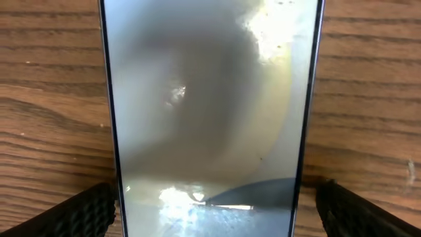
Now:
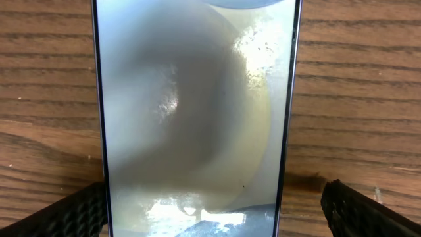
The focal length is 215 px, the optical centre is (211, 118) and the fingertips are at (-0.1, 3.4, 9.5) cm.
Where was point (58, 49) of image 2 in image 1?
[66, 6]
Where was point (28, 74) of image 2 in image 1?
[36, 36]
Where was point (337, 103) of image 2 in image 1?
[372, 66]
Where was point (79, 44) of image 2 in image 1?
[88, 0]
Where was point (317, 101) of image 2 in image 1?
[349, 63]
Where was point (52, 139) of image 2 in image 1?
[63, 107]
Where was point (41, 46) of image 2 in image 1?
[48, 3]
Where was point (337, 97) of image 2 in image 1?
[372, 60]
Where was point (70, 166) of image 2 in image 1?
[82, 135]
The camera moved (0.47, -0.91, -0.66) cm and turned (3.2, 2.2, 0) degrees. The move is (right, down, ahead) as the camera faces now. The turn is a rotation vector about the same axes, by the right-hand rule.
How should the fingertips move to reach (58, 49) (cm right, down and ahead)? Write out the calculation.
In image 1: (66, 6)
Lens distortion: small
Corrected for the turn = (66, 6) rotated by (-3.2, -2.2, 0) degrees = (58, 18)
Disparity in y = 18 - 49 = -31 px
Pixels from centre = 18 - 118 = -100 px
Depth = (focal length * move down - pixels from centre * move ahead) / disparity = (215 * (-0.91) - (-100) * (-0.66)) / (-31) = (-195.65 - 66) / (-31) = -261.65 / (-31) = 8.4 cm
Right of the camera = (x - centre x) * depth / focal length = (58 - 211) * 8.4 / 215 = -6.0 cm
Down from the camera = (y - centre y) * depth / focal length = (49 - 118) * 8.4 / 215 = -2.7 cm
From the fingertips = (right, down, depth) - fingertips = (-6.0, -2.7, 8.4) - (-0.1, 3.4, 9.5) = (-5.9, -6.1, -1.1) cm
Between the fingers? no
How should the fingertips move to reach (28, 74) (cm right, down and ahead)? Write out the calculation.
In image 1: (36, 36)
Lens distortion: small
Corrected for the turn = (36, 36) rotated by (-3.2, -2.2, 0) degrees = (26, 47)
Disparity in y = 47 - 74 = -27 px
Pixels from centre = 47 - 118 = -71 px
Depth = (focal length * move down - pixels from centre * move ahead) / disparity = (215 * (-0.91) - (-71) * (-0.66)) / (-27) = (-195.65 - 46.86) / (-27) = -242.51 / (-27) = 9.0 cm
Right of the camera ≈ -7.8 cm
Down from the camera ≈ -1.9 cm
From the fingertips = (right, down, depth) - fingertips = (-7.8, -1.9, 9.0) - (-0.1, 3.4, 9.5) = (-7.7, -5.3, -0.5) cm
Between the fingers? no
